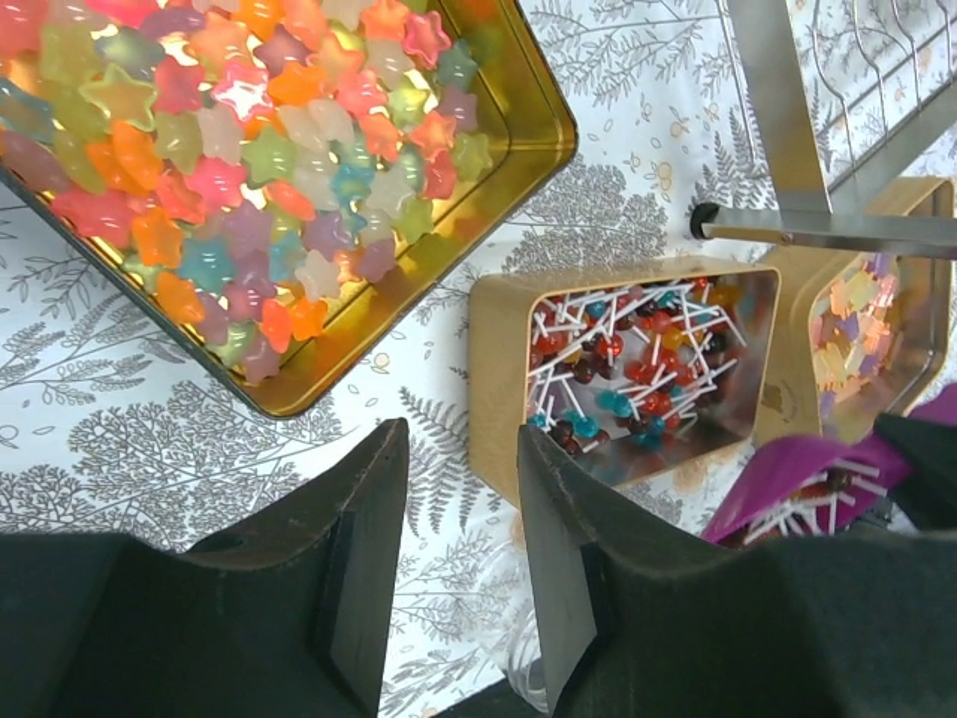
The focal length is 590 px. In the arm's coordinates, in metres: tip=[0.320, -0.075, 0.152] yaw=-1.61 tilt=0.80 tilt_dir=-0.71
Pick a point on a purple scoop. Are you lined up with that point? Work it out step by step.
Purple scoop: at (785, 462)
Spot straight below the gripper: (338, 357)
Error right in the picture ≈ 0.203 m
Error up in the picture ≈ -0.068 m
Picture right, in the arm's axes = (cos(yaw), sin(yaw)) = (cos(-1.61), sin(-1.61)) = (-0.039, -0.999)
Picture up, in the arm's axes = (-sin(yaw), cos(yaw)) = (0.999, -0.039)
Move = error right · picture right + error up · picture up = 0.203 · (-0.039, -0.999) + (-0.068) · (0.999, -0.039) = (-0.076, -0.200) m
New position = tip + move = (0.320, -0.075) + (-0.076, -0.200) = (0.244, -0.275) m
Length of the move = √((-0.076)² + (-0.200)²) = 0.214 m
Lined up (within 0.02 m)? 0.214 ≥ 0.02, so no
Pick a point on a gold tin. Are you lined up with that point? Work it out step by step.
Gold tin: at (788, 410)
Spot straight below the gripper: (338, 357)
Error right in the picture ≈ 0.338 m
Error up in the picture ≈ -0.090 m
Picture right, in the arm's axes = (cos(yaw), sin(yaw)) = (cos(-1.61), sin(-1.61)) = (-0.039, -0.999)
Picture up, in the arm's axes = (-sin(yaw), cos(yaw)) = (0.999, -0.039)
Move = error right · picture right + error up · picture up = 0.338 · (-0.039, -0.999) + (-0.090) · (0.999, -0.039) = (-0.103, -0.334) m
New position = tip + move = (0.320, -0.075) + (-0.103, -0.334) = (0.217, -0.409) m
Length of the move = √((-0.103)² + (-0.334)²) = 0.350 m
Lined up (within 0.02 m)? 0.350 ≥ 0.02, so no
